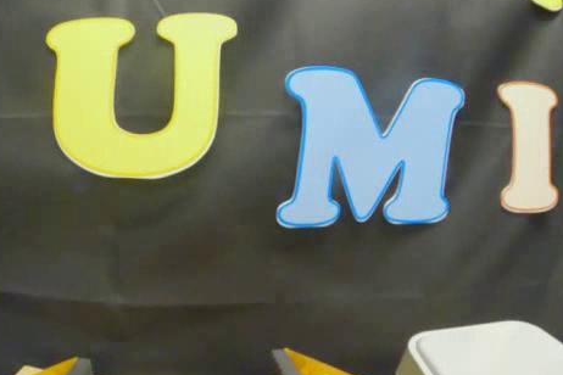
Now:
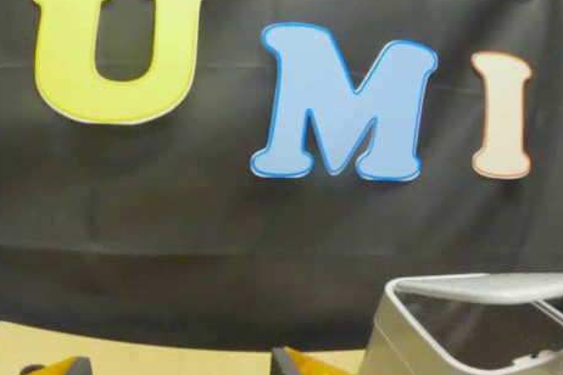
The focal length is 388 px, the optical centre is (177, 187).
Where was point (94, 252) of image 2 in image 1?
[119, 303]
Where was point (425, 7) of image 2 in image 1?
[449, 39]
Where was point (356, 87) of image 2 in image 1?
[383, 130]
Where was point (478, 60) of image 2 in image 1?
[504, 91]
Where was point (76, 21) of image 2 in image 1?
[93, 69]
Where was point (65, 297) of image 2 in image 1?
[90, 346]
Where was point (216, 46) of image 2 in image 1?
[238, 92]
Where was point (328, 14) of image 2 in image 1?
[351, 53]
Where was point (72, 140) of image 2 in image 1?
[94, 193]
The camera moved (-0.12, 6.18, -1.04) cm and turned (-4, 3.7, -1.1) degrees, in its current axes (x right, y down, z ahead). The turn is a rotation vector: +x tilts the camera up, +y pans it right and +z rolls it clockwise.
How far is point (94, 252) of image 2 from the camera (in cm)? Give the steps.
Same point in image 1: (119, 303)
Lens distortion: too large to triangulate
Depth ≈ 76.9 cm
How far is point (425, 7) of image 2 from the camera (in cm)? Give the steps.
Same point in image 1: (449, 39)
Lens distortion: too large to triangulate
Depth ≈ 66.8 cm
